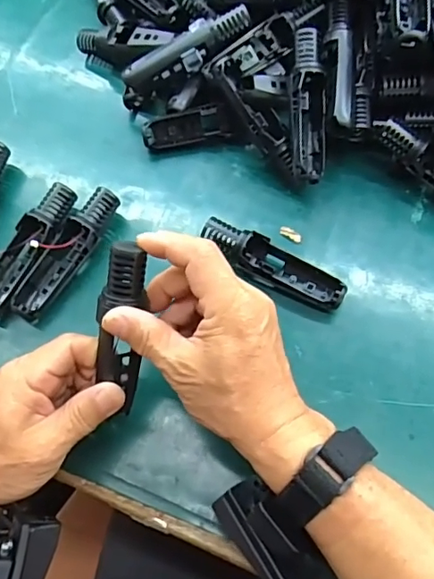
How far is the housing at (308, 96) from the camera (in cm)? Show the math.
Edges: (307, 27), (307, 182)
Physical span ~ 12.7 cm
Apparent span = 182 - 27 = 155 px
Focal length ~ 520 px
Depth = focal length * physical span / apparent span = 520 * 12.7 / 155 = 42.6 cm
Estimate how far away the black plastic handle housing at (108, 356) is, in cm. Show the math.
Edges: (140, 248), (118, 413)
Physical span ~ 10.7 cm
Apparent span = sqrt((140 - 118)**2 + (413 - 248)**2) = 166 px
Depth = focal length * physical span / apparent span = 520 * 10.7 / 166 = 33.5 cm
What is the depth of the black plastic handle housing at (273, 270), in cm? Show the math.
Edges: (202, 226), (339, 306)
Physical span ~ 12.5 cm
Apparent span = sqrt((339 - 202)**2 + (306 - 226)**2) = 159 px
Depth = focal length * physical span / apparent span = 520 * 12.5 / 159 = 40.9 cm
